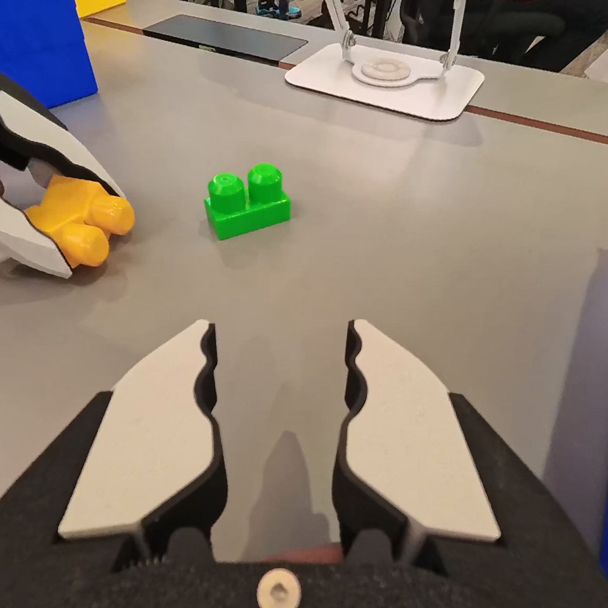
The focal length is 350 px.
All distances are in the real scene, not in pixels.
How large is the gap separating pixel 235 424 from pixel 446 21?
1.700 m

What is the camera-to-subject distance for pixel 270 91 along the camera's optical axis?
18.82 inches

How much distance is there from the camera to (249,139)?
39.8 cm

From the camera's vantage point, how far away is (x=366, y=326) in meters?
0.121

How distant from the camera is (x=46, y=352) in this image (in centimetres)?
21.0

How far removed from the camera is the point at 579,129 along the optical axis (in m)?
0.437

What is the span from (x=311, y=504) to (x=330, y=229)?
214 millimetres

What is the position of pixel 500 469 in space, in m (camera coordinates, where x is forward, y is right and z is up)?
(0.070, 0.039, -0.034)

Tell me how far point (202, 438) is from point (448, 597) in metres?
0.052

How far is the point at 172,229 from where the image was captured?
0.295 metres

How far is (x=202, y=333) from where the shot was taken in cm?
11.3

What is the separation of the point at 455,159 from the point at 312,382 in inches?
11.69

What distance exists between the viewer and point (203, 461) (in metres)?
0.068

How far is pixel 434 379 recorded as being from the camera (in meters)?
0.096

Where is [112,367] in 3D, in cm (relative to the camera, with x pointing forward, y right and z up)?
(20.7, -11.9, -4.0)

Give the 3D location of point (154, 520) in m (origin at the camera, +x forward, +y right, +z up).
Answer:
(0.056, -0.027, -0.038)
